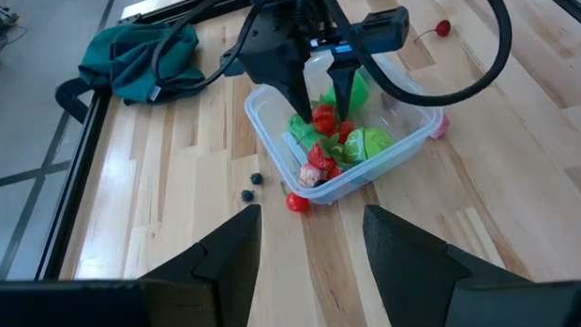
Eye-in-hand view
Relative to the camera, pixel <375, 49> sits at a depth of 26.9 cm.
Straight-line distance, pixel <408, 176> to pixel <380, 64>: 13.4 cm.
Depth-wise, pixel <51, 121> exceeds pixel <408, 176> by 170.7 cm.
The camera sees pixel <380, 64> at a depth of 35.4 cm.
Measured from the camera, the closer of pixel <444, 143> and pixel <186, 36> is pixel <444, 143>.
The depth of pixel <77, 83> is 53.5 cm.
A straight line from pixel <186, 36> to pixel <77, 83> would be 21.2 cm long.
